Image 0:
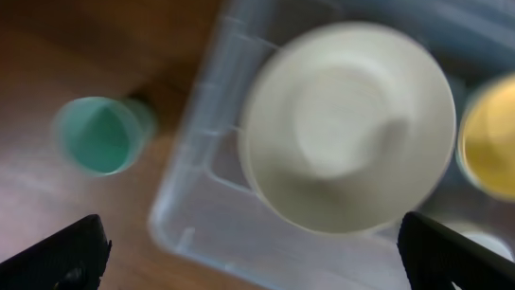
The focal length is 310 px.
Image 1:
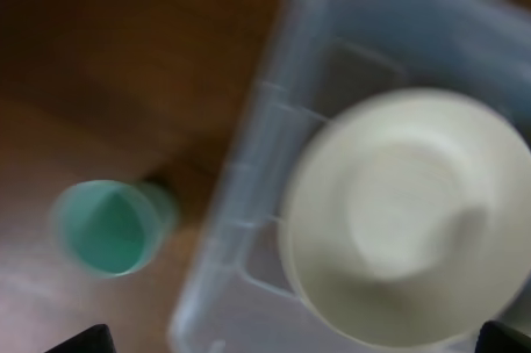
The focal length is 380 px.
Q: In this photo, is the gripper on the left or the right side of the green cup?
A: right
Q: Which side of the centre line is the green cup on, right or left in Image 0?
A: left
